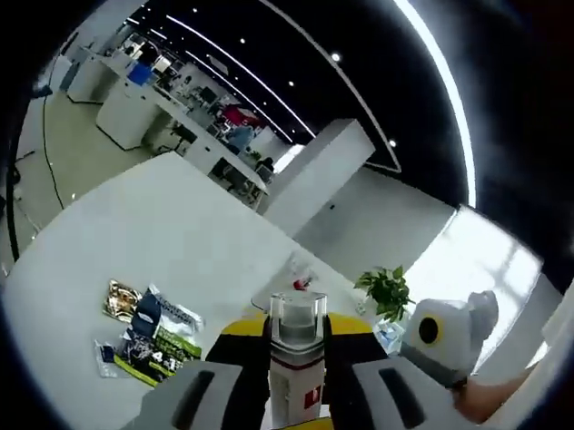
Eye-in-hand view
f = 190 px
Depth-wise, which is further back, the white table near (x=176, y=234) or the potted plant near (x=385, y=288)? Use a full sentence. For the white table near (x=176, y=234) versus the potted plant near (x=385, y=288), the deeper object is the potted plant.
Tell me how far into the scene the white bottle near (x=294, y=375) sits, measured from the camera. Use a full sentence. The scene depth at the white bottle near (x=294, y=375) is 9 cm.
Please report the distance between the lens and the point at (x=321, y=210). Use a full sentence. In camera coordinates, the point at (x=321, y=210) has a depth of 394 cm.
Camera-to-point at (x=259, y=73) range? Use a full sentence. The image puts the point at (x=259, y=73) at a depth of 378 cm.
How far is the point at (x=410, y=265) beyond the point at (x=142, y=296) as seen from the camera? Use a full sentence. The extra depth of the point at (x=410, y=265) over the point at (x=142, y=296) is 190 cm.
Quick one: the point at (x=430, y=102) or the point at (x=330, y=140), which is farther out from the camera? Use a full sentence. Checking the point at (x=330, y=140) against the point at (x=430, y=102), the farther from the camera turns out to be the point at (x=330, y=140).
